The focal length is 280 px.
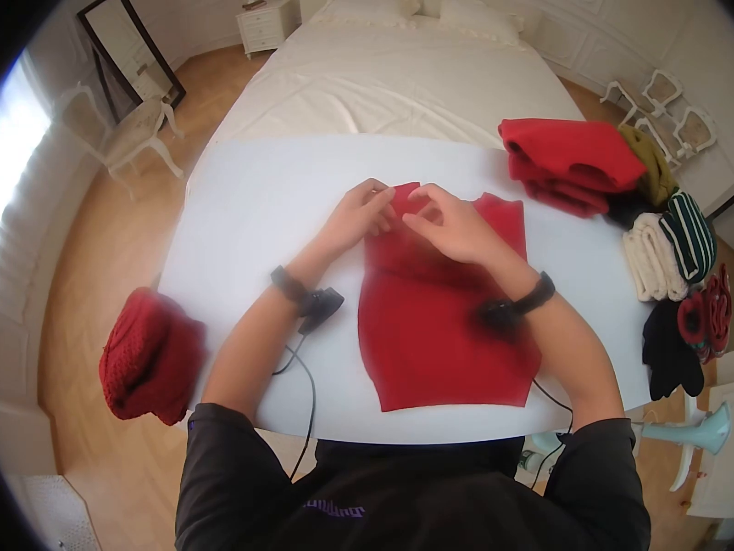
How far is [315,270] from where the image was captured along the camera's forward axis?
0.364 metres

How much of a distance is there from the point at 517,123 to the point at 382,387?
54.1cm

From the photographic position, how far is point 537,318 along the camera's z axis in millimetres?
304

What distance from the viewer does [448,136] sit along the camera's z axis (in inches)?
39.32

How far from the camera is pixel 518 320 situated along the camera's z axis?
32.2 centimetres

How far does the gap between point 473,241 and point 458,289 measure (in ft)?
0.318

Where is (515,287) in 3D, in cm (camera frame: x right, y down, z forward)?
(18.5, 1.5, 31.8)

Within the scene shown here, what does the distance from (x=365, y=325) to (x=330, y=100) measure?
1062mm

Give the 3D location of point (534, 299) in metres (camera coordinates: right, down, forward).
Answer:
(0.205, 0.028, 0.301)

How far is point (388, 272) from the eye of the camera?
0.424 metres

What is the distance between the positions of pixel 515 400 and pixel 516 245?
10.04 inches

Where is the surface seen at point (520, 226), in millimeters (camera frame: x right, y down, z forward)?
(265, -87, 434)

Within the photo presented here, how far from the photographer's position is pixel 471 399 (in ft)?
1.191

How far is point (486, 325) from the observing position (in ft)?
1.160

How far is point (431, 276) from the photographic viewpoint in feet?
1.354

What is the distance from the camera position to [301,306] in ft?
1.180
